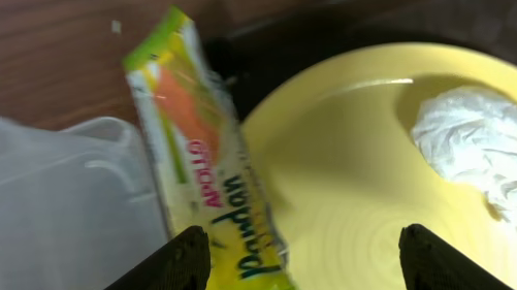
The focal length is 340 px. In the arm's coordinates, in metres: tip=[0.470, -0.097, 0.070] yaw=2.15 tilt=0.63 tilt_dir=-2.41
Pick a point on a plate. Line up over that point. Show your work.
Plate: pixel (355, 186)
Going straight down, the gripper lands at: (315, 217)
Offset right in the image ≈ 0.019 m
Offset up in the image ≈ 0.015 m
Image right, in the arm's axes = (cos(yaw), sin(yaw)) = (cos(2.15), sin(2.15)) = (-0.547, 0.837)
Image up, in the arm's axes = (-sin(yaw), cos(yaw)) = (-0.837, -0.547)
Move = offset right * image right + offset up * image up = 0.019 * (-0.547, 0.837) + 0.015 * (-0.837, -0.547) = (-0.023, 0.008) m
Target = tip + move = (0.470, -0.097) + (-0.023, 0.008) = (0.447, -0.089) m
Length of the move = sqrt((-0.023)^2 + 0.008^2) = 0.024 m
Already lined up (within 0.02 m)? 0.024 >= 0.02, so no
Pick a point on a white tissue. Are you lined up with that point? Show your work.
White tissue: pixel (488, 146)
Going straight down, the gripper lands at: (315, 217)
Offset right in the image ≈ 0.076 m
Offset up in the image ≈ 0.034 m
Image right, in the arm's axes = (cos(yaw), sin(yaw)) = (cos(2.15), sin(2.15)) = (-0.547, 0.837)
Image up, in the arm's axes = (-sin(yaw), cos(yaw)) = (-0.837, -0.547)
Move = offset right * image right + offset up * image up = 0.076 * (-0.547, 0.837) + 0.034 * (-0.837, -0.547) = (-0.070, 0.045) m
Target = tip + move = (0.470, -0.097) + (-0.070, 0.045) = (0.400, -0.052) m
Length of the move = sqrt((-0.070)^2 + 0.045^2) = 0.083 m
Lined up (within 0.02 m)? 0.083 >= 0.02, so no
